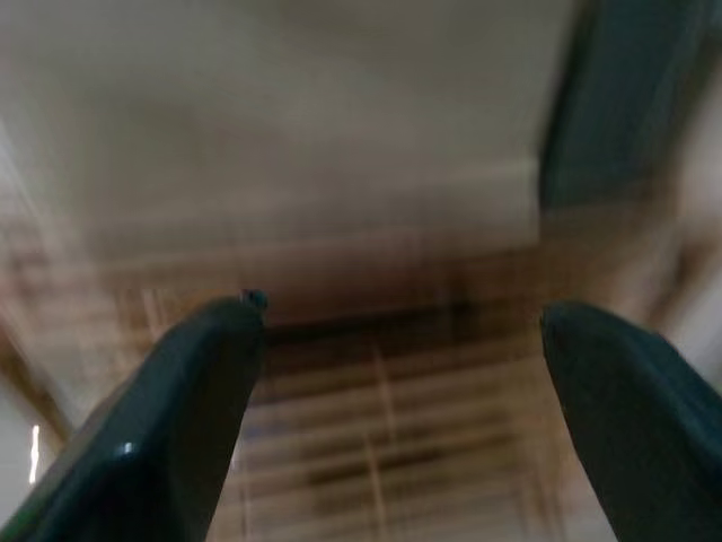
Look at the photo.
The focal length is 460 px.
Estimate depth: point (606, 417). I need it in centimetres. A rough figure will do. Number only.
8
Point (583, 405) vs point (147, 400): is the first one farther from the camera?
yes
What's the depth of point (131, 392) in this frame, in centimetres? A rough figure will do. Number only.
6
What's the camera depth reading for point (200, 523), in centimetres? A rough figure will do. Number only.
7
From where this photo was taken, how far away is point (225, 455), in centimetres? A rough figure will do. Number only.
8
